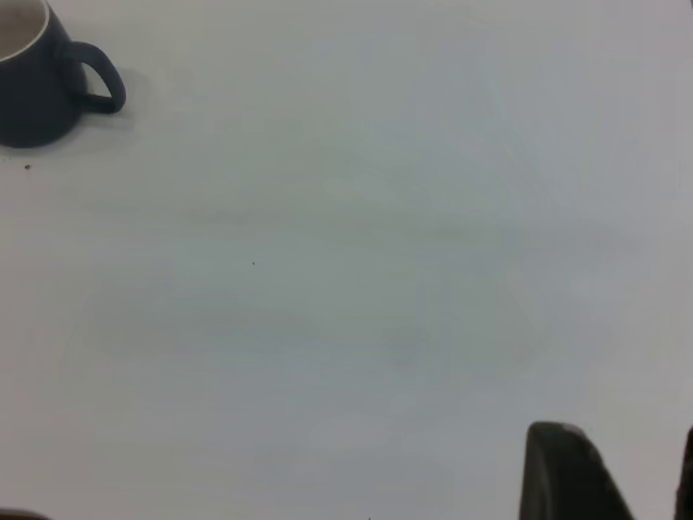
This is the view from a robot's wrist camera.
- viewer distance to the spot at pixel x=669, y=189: 56.5 cm
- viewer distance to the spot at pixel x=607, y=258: 53.5 cm
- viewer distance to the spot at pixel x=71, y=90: 54.9 cm
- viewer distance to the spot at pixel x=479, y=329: 50.8 cm
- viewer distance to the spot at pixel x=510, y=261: 53.4 cm
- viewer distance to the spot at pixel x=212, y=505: 44.8 cm
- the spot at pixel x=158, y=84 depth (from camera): 60.7 cm
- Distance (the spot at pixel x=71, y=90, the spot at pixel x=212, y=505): 30.8 cm
